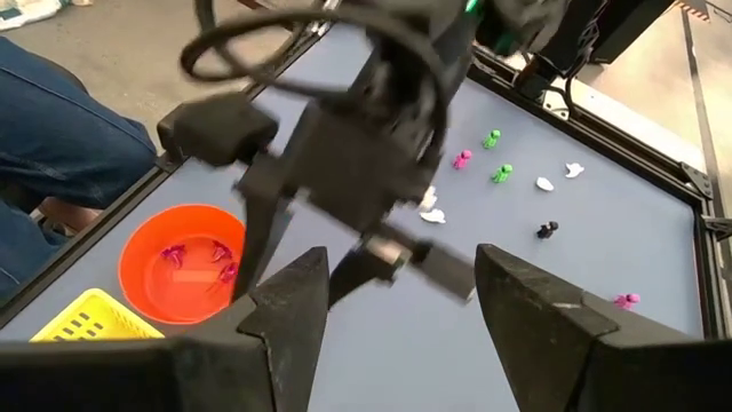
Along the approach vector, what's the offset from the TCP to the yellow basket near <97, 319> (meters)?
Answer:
0.165 m.
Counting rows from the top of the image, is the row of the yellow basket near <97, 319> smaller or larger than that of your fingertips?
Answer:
Larger.
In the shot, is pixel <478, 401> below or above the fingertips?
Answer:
Below.
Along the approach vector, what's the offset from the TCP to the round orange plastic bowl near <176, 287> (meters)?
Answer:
0.219 m.
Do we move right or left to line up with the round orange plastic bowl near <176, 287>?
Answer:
Left.
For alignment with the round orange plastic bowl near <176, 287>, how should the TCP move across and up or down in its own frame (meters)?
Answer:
Left by 0.198 m, down by 0.151 m.
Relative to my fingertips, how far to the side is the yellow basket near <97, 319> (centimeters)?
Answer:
Left by 23.9 cm.
